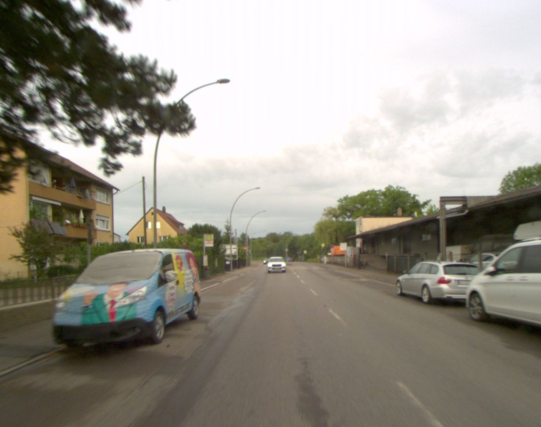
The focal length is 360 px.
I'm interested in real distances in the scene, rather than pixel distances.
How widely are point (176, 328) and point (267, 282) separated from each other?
14431 millimetres

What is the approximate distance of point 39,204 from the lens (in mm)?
28026

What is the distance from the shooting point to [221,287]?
20673mm

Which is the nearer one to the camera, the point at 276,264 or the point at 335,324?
the point at 335,324

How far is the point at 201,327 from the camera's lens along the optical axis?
28.2 feet

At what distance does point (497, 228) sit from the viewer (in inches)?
998

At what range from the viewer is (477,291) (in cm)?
824

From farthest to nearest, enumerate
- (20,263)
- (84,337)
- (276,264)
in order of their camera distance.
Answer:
(276,264) > (20,263) > (84,337)

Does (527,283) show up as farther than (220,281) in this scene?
No

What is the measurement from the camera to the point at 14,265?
24811mm

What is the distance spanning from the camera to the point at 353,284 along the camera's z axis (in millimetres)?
20337

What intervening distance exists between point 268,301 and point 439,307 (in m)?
5.94

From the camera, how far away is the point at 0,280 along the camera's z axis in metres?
23.7

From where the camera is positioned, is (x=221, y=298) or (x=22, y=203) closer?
(x=221, y=298)

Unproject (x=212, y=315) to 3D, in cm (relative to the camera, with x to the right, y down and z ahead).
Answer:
(-170, 303, 1047)

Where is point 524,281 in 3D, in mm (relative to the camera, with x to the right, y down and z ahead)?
(4839, 1293, 6637)

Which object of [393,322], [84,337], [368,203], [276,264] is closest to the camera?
[84,337]

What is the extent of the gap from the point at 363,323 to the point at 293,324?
5.63 ft

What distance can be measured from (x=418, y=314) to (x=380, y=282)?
504 inches

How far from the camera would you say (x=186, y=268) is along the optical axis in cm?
912

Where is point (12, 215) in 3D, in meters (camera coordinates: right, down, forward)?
(-17.48, 0.24, 25.18)

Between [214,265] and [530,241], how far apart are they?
75.8ft

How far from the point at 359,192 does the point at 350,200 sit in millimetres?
4575
